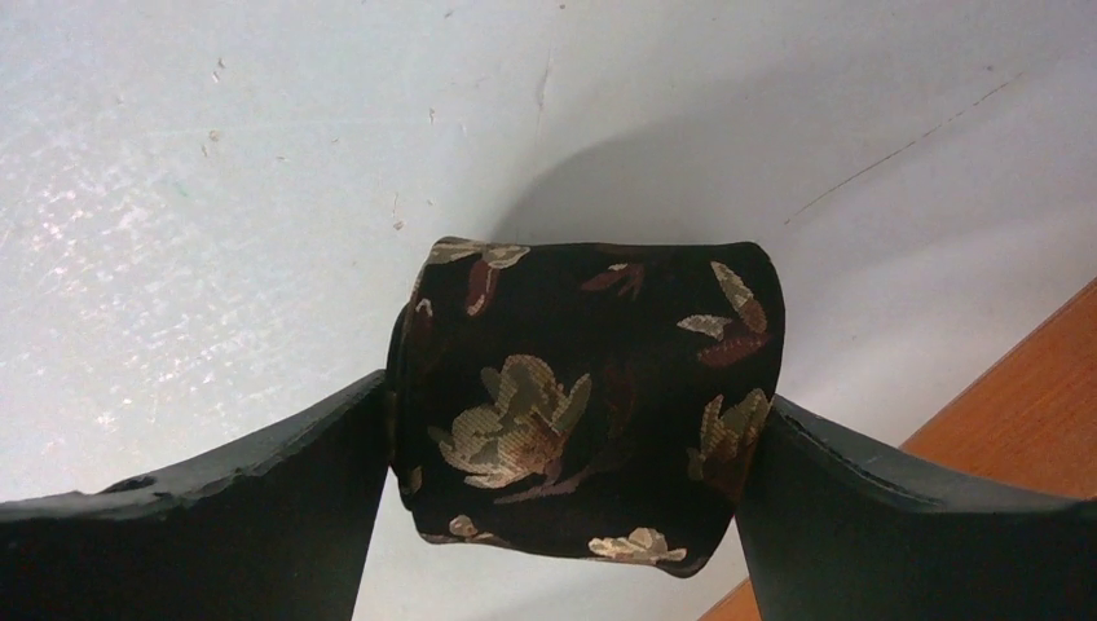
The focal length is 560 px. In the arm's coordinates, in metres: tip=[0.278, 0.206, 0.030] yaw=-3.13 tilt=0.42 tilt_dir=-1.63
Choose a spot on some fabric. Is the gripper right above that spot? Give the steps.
Fabric: pixel (584, 355)
Going straight down, the gripper lands at: (550, 378)
Offset right in the picture ≈ 0.005 m
Offset up in the picture ≈ 0.028 m
Picture right, in the arm's axes = (cos(yaw), sin(yaw)) = (cos(-3.13), sin(-3.13)) = (-1.000, -0.012)
Picture up, in the arm's axes = (-sin(yaw), cos(yaw)) = (0.012, -1.000)
Move = offset right * picture right + offset up * picture up = 0.005 * (-1.000, -0.012) + 0.028 * (0.012, -1.000) = (-0.005, -0.028) m
Target = tip + move = (0.278, 0.206) + (-0.005, -0.028) = (0.273, 0.178) m
Length of the move = sqrt((-0.005)^2 + (-0.028)^2) = 0.028 m
Lined up (within 0.02 m)? 0.028 >= 0.02, so no
